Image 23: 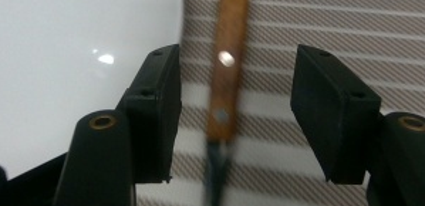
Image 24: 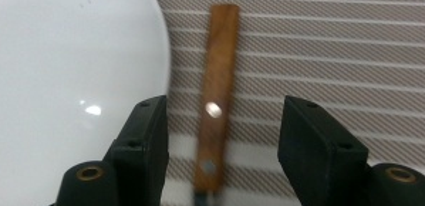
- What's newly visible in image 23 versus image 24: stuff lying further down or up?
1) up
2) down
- 2)
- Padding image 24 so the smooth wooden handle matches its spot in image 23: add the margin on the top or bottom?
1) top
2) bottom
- 2)
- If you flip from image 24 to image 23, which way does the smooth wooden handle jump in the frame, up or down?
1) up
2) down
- 1)
